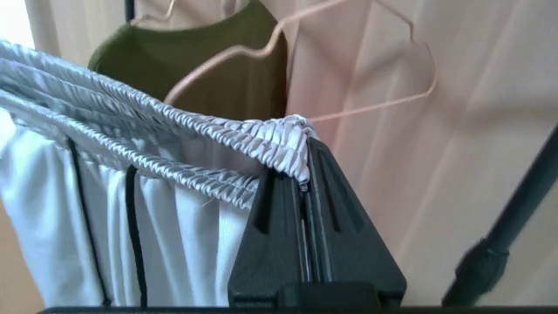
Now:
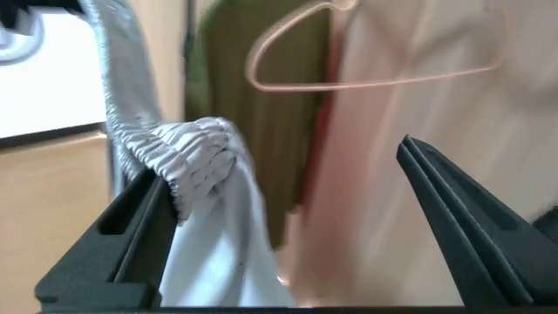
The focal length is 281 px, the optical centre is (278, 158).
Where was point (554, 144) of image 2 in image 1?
[487, 161]
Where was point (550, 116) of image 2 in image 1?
[481, 135]
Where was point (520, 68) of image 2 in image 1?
[450, 91]
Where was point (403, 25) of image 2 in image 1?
[343, 52]
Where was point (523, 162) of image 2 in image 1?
[464, 179]
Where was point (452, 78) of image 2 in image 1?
[394, 101]
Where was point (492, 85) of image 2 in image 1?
[428, 107]
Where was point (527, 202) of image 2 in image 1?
[472, 217]
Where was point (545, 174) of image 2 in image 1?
[483, 189]
